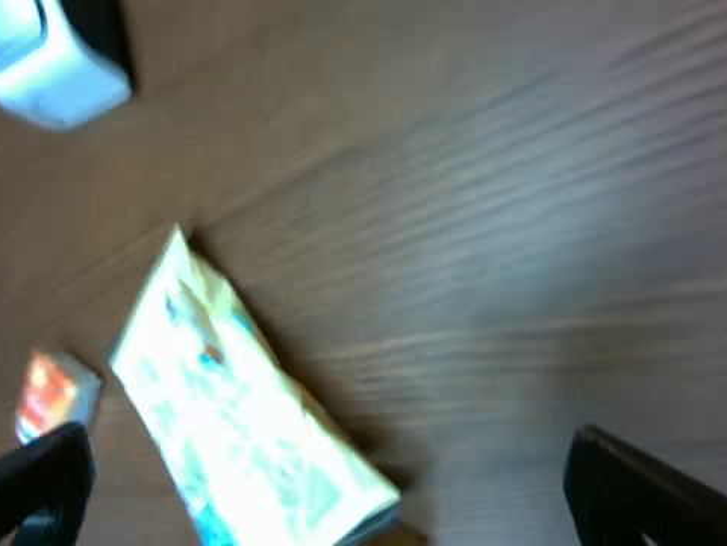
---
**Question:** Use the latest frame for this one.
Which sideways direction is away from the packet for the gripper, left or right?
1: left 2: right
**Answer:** 2

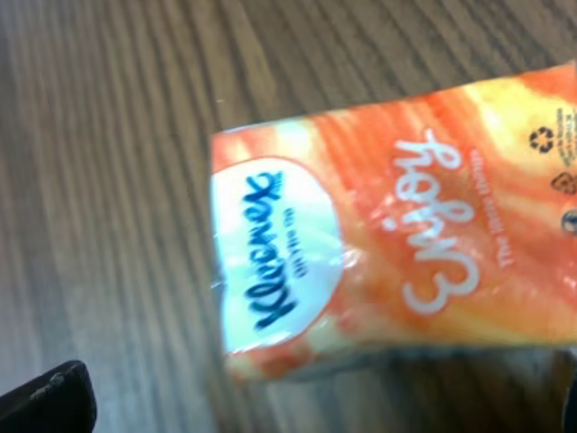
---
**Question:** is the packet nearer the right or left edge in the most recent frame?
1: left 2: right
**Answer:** 2

